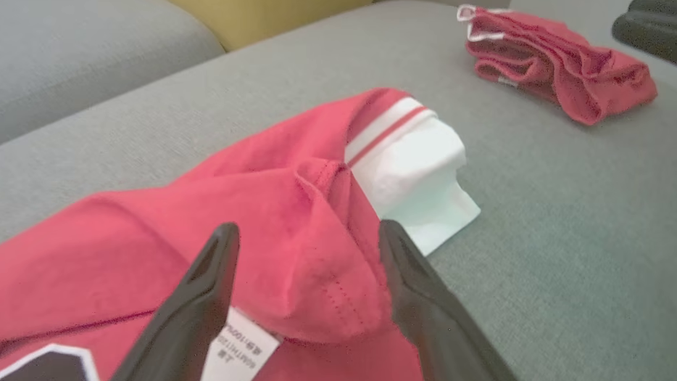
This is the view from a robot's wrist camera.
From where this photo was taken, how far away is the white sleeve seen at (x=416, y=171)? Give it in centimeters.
20.4 cm.
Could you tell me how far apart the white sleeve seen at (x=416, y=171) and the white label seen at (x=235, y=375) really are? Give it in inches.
5.5 in.
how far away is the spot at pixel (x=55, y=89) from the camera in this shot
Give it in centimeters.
41.1 cm.
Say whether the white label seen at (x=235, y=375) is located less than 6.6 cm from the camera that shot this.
No.
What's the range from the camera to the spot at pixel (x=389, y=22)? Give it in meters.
0.490 m.
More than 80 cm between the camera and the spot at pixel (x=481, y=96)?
No.
